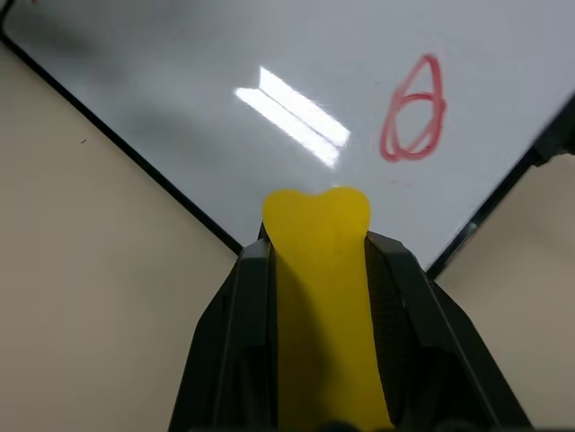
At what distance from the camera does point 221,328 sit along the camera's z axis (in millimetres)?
66

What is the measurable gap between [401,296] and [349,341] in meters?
0.023

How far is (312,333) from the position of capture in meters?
0.086

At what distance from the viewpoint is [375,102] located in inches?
6.50

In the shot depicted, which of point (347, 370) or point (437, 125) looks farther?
point (437, 125)

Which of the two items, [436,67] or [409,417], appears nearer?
[409,417]

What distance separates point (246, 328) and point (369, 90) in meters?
0.138

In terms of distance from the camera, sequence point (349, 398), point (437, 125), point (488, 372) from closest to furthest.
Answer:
1. point (488, 372)
2. point (349, 398)
3. point (437, 125)

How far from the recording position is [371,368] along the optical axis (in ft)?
0.270

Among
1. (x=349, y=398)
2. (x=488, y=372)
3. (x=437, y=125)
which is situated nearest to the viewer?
(x=488, y=372)

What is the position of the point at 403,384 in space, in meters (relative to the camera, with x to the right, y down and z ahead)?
(0.023, 0.032, 0.067)

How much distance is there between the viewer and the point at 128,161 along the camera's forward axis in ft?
0.636

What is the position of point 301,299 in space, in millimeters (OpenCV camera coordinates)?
(5, 21, 89)

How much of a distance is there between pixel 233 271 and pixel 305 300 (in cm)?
2.1

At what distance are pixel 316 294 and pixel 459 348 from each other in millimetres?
36

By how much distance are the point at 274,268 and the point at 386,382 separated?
3.6 centimetres

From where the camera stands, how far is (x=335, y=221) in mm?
99

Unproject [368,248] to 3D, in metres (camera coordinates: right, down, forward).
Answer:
(0.022, 0.009, 0.092)

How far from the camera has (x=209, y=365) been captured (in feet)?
0.201

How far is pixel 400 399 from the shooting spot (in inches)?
2.71

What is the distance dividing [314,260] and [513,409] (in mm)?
51

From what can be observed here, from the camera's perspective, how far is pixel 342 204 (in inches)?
3.99
